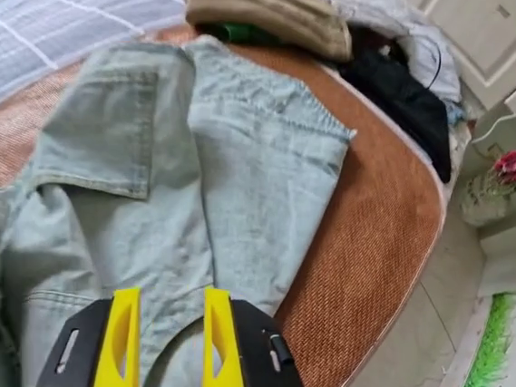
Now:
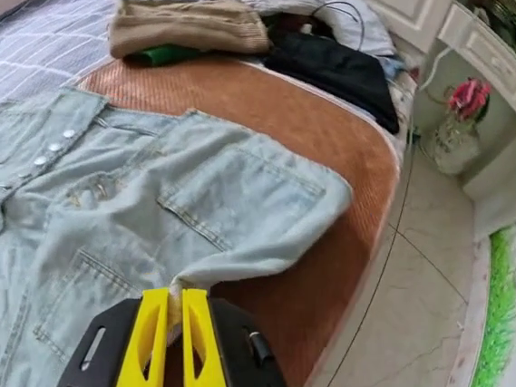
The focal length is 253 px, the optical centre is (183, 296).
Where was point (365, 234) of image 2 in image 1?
[402, 278]
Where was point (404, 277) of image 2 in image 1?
[405, 312]
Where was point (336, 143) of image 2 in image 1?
[395, 179]
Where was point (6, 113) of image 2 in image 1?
[54, 51]
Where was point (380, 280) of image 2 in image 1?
hidden
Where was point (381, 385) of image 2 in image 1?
out of view
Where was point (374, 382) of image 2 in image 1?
out of view
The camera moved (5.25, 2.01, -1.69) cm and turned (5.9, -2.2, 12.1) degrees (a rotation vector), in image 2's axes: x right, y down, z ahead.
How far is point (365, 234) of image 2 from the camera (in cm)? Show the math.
Same point in image 1: (402, 278)
Lens distortion: too large to triangulate
Depth by eye ≈ 25.4 cm
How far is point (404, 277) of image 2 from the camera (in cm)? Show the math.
Same point in image 1: (405, 312)
Lens distortion: too large to triangulate
Depth by eye ≈ 66.4 cm
